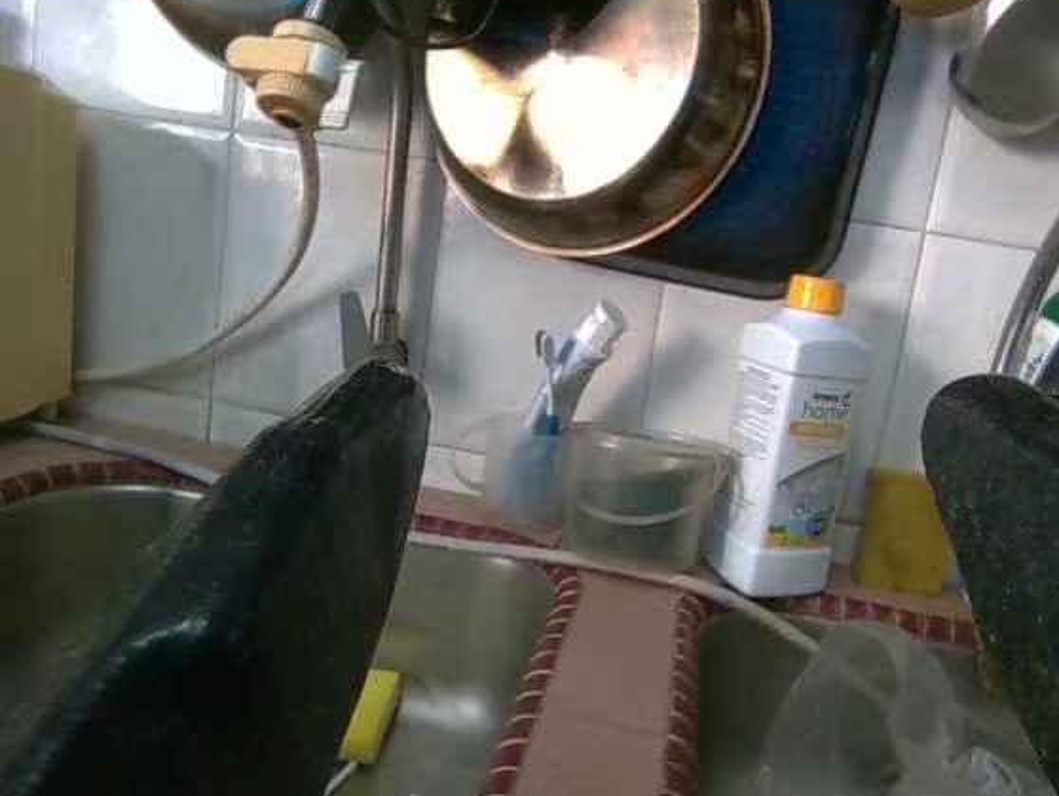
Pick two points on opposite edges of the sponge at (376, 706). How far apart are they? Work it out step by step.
Physical span ≈ 6.5 cm
Endpoints: (356, 760), (390, 671)
Span in the image = √((390 − 356)² + (760 − 671)²) = 95 px
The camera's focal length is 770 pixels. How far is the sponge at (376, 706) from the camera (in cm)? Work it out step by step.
Depth = focal length × physical span / span in the image = 770 × 6.5 / 95 = 52.7 cm
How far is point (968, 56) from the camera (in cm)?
51.2
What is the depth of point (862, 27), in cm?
52.5
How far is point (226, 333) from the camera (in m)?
0.653
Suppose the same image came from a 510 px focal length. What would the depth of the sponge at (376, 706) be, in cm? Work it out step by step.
Depth = focal length × physical span / span in the image = 510 × 6.5 / 95 = 34.9 cm
